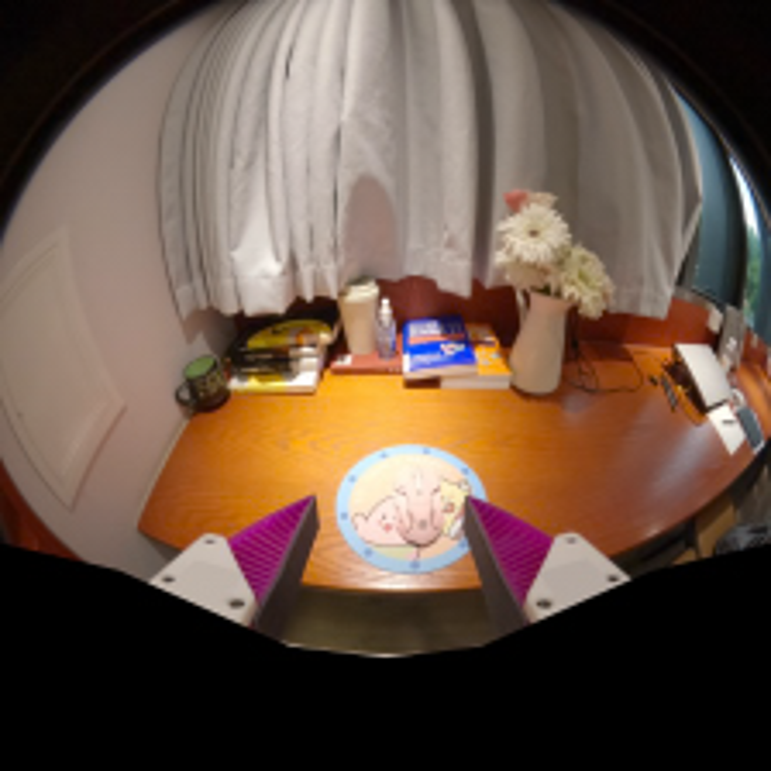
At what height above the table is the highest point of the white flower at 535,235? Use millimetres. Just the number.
357
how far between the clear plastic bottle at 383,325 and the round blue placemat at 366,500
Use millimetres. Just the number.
346
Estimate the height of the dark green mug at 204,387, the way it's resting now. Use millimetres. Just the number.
99
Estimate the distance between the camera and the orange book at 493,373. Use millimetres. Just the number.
581
